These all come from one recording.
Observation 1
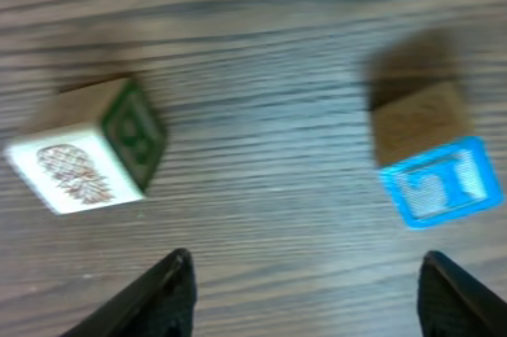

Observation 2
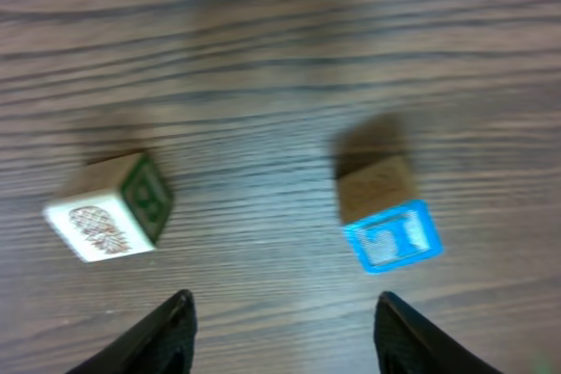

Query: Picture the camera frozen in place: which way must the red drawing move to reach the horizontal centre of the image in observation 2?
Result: Right
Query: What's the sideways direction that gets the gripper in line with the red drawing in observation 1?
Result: Left
